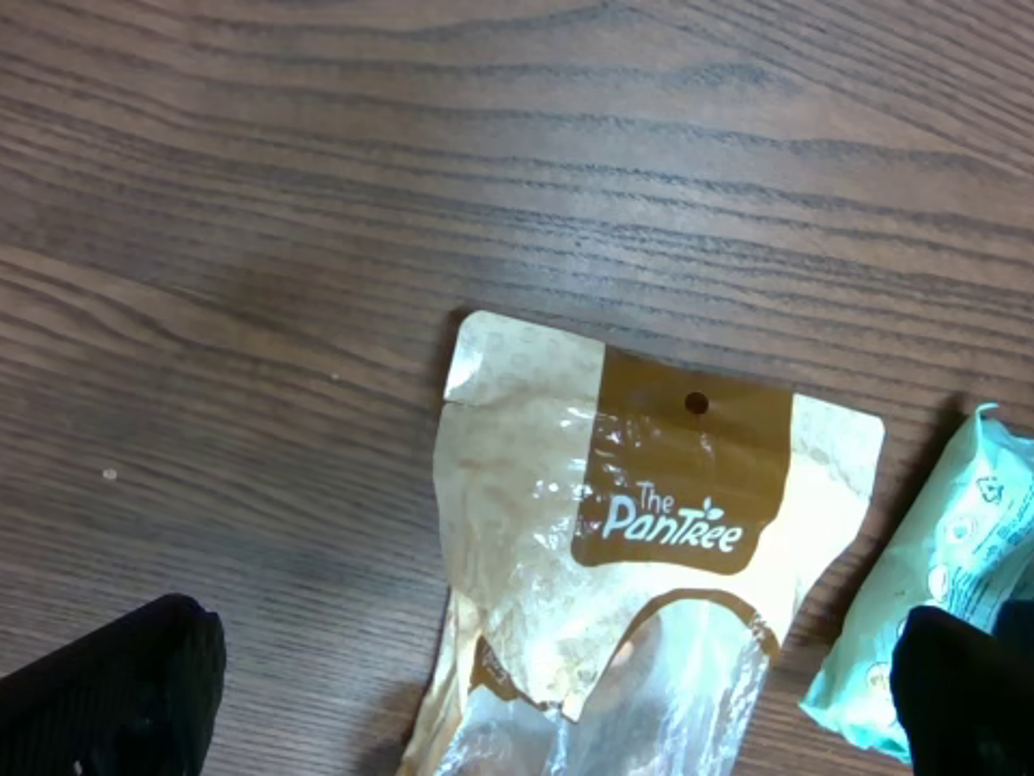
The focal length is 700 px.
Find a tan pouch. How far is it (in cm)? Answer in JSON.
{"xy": [651, 486], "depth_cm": 20.7}
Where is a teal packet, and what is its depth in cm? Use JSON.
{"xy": [1011, 535], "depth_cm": 23.5}
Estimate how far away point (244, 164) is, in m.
0.203
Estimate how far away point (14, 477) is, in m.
0.213
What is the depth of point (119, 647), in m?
0.078
